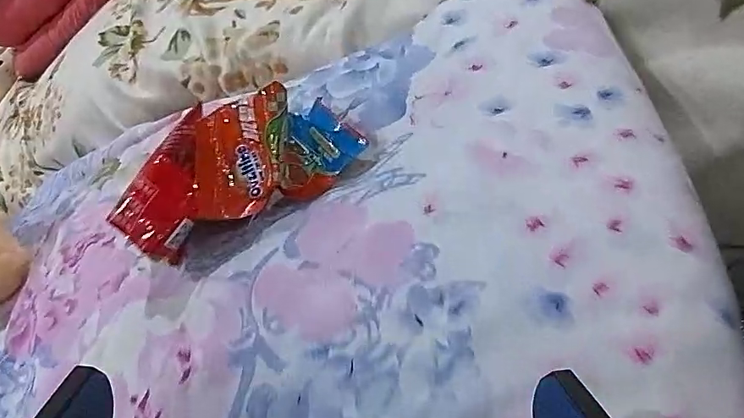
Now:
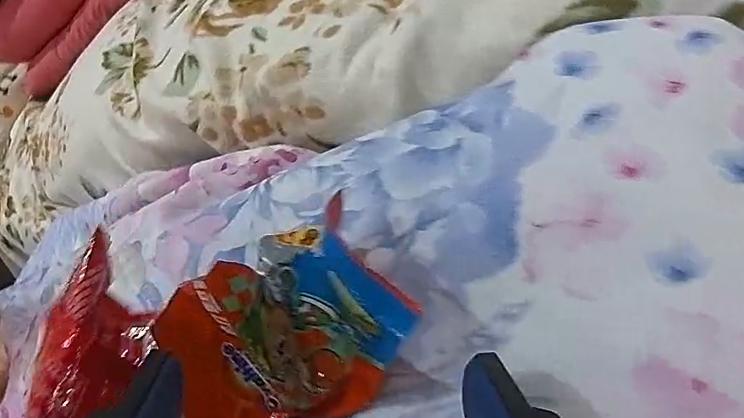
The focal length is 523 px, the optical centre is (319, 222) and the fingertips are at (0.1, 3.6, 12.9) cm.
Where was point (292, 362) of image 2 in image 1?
[272, 168]
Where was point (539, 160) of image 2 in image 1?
[424, 69]
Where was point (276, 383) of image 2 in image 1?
[263, 181]
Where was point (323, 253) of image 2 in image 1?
[303, 115]
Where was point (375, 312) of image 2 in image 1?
[337, 144]
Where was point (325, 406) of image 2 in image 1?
[294, 192]
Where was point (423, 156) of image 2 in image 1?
[354, 74]
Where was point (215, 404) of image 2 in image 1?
[212, 195]
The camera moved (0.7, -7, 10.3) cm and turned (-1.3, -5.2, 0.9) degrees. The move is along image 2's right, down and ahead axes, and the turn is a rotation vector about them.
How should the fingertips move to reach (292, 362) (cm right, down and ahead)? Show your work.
Same point in image 1: (272, 168)
Lens distortion: small
Without the rotation = (272, 168) rotated by (1.3, 5.2, -0.9) degrees = (319, 157)
Disparity in y = 157 - 362 = -205 px
Pixels from centre = 157 - 222 = -65 px
Depth = (focal length · move down - pixels from centre · move ahead) / disparity = (523 · (-7) - (-65) · 10.3) / (-205) = (-3661 - (-669.5)) / (-205) = -2991.5 / (-205) = 14.6 cm
Right of the camera = (x - centre x) · depth / focal length = (292 - 319) · 14.6 / 523 = -0.8 cm
Down from the camera = (y - centre y) · depth / focal length = (362 - 222) · 14.6 / 523 = 3.9 cm
Offset = (right, down, depth) - fingertips = (-0.8, 3.9, 14.6) - (0.1, 3.6, 12.9) = (-0.9, 0.3, 1.7) cm
Would closing now pinch that exact spot? no
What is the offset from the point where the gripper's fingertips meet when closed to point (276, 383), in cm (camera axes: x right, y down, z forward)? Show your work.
Same point in image 1: (263, 181)
Lens distortion: small
Without the rotation = (263, 181) rotated by (1.3, 5.2, -0.9) degrees = (310, 170)
Disparity in y = 170 - 383 = -213 px
Pixels from centre = 170 - 222 = -52 px
Depth = (focal length · move down - pixels from centre · move ahead) / disparity = (523 · (-7) - (-52) · 10.3) / (-213) = (-3661 - (-535.6)) / (-213) = -3125.4 / (-213) = 14.7 cm
Right of the camera ≈ -1.3 cm
Down from the camera ≈ 4.7 cm
Offset = (right, down, depth) - fingertips = (-1.3, 4.7, 14.7) - (0.1, 3.6, 12.9) = (-1.4, 1.1, 1.8) cm
Would closing now pinch that exact spot? maybe
